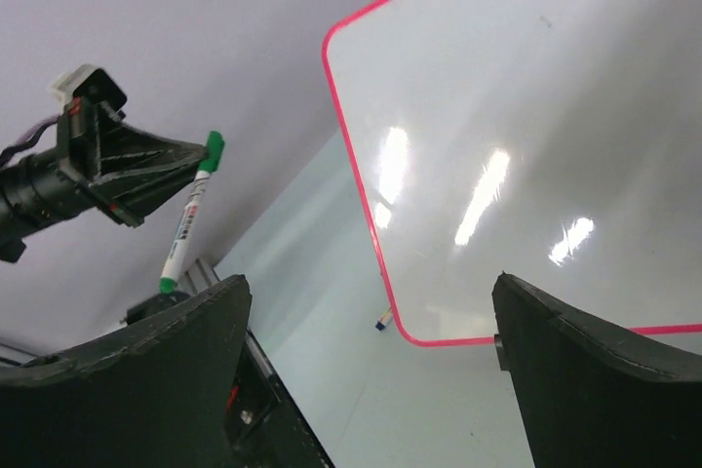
Q: Is the horizontal gap from the green cap at 215,143 to the left edge bigger than half the image width?
Options: yes | no
A: no
Q: To slide the whiteboard at 563,126 away from the centre of the photo, which side of it should you push on, left or right?
Options: left | right
A: left
